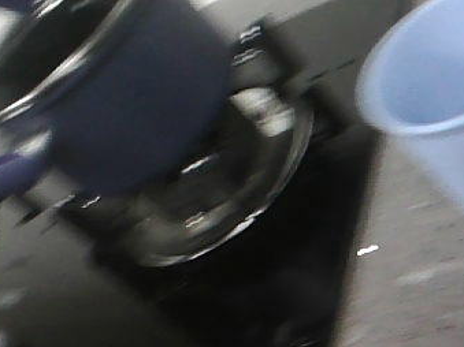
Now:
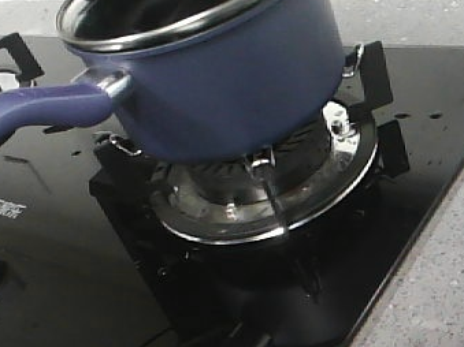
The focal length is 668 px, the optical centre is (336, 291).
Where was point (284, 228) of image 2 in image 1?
[250, 218]
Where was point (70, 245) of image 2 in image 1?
[70, 311]
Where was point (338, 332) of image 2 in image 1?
[331, 291]
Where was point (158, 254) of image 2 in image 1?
[149, 288]
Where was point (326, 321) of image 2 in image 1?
[317, 286]
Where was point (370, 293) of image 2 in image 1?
[347, 244]
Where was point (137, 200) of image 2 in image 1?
[115, 247]
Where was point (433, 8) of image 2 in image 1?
out of view
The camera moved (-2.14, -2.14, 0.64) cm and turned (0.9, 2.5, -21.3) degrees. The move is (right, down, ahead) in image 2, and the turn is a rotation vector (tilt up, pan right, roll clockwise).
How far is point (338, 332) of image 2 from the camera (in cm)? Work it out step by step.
Same point in image 1: (331, 291)
Lens distortion: small
Corrected for the turn = (331, 291) rotated by (-0.9, -2.5, 21.3) degrees = (301, 294)
Parallax in y = 294 - 332 = -38 px
Pixels from centre = 294 - 291 = 3 px
Depth = (focal length × move down - pixels from centre × move ahead) / parallax = (668 × (-2.14) - 3 × 0.64) / (-38) = (-1429.52 - 1.92) / (-38) = -1431.44 / (-38) = 37.7 cm
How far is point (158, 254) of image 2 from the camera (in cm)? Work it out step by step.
Same point in image 1: (149, 288)
Lens distortion: small
Corrected for the turn = (149, 288) rotated by (-0.9, -2.5, 21.3) degrees = (130, 224)
Parallax in y = 224 - 254 = -30 px
Pixels from centre = 224 - 291 = -67 px
Depth = (focal length × move down - pixels from centre × move ahead) / parallax = (668 × (-2.14) - (-67) × 0.64) / (-30) = (-1429.52 - (-42.88)) / (-30) = -1386.64 / (-30) = 46.2 cm
